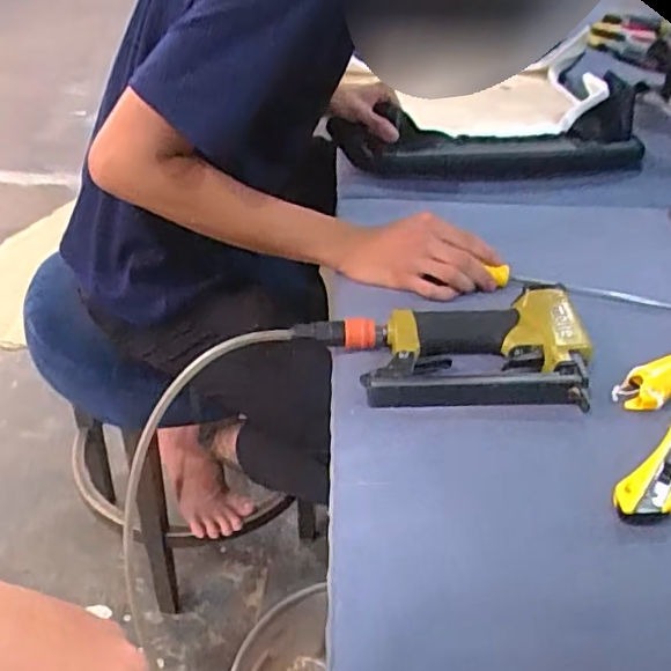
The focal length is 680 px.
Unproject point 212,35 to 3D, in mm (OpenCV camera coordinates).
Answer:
(-114, -279, 634)

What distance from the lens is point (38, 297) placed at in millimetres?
999

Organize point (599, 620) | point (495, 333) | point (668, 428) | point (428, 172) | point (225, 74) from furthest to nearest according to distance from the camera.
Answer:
1. point (428, 172)
2. point (225, 74)
3. point (495, 333)
4. point (668, 428)
5. point (599, 620)

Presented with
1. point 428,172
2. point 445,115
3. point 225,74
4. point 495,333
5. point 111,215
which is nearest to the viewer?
point 495,333

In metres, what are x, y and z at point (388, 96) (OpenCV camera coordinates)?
(0.074, -0.335, 0.958)

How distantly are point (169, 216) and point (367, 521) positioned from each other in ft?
1.28

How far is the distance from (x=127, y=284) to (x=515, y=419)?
530 millimetres

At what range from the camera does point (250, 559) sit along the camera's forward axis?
1.42 meters

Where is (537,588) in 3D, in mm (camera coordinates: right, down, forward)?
(127, 159, 429)

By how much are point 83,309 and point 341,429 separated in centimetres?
52.5

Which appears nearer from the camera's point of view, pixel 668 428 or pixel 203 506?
pixel 668 428

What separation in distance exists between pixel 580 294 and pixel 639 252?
241 mm

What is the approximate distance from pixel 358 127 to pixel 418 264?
37.3 cm

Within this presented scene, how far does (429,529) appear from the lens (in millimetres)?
469

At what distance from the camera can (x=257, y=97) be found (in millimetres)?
761

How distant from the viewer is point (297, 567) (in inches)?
56.25

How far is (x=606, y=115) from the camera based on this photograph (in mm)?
1036

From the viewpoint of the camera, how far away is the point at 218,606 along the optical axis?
1.30 m

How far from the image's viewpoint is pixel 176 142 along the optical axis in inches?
25.27

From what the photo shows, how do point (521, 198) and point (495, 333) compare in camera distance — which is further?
point (521, 198)

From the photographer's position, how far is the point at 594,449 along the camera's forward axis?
533 millimetres

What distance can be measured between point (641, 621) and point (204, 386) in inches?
22.58
